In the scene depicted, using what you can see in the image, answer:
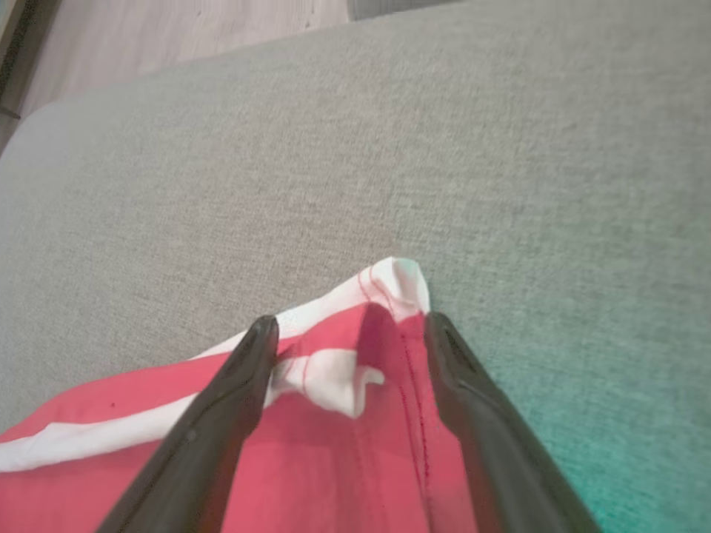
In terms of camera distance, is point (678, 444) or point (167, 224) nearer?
point (678, 444)

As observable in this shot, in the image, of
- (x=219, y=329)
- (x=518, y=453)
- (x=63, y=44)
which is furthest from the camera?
(x=63, y=44)

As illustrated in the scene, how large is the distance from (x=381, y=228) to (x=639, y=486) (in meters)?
0.100

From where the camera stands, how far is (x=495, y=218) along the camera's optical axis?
115mm

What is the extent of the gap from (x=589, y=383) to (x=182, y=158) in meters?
0.217

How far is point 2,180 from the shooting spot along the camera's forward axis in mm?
389

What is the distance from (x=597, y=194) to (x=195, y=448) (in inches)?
4.63

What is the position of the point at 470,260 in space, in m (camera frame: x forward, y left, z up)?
(0.114, -0.035, 0.002)

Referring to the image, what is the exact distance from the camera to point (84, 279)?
224mm

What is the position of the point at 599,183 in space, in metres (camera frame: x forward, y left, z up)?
(0.105, -0.068, 0.023)

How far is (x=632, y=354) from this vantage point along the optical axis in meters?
0.088

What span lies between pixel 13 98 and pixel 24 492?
6.807 ft

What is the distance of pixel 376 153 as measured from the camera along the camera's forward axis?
0.145 metres

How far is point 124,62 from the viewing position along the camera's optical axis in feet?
3.791

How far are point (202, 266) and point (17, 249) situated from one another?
0.255 metres

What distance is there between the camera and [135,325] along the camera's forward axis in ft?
0.605

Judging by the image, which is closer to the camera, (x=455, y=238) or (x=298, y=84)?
(x=455, y=238)

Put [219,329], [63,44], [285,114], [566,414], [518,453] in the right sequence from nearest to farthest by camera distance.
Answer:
[518,453] < [566,414] < [219,329] < [285,114] < [63,44]

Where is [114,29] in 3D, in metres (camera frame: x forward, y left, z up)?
(1.253, 0.823, 0.810)

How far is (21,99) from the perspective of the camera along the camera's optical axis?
1551 millimetres

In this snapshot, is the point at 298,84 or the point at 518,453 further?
the point at 298,84

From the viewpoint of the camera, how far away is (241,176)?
0.585 ft

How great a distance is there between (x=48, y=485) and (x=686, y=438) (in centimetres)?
23.4
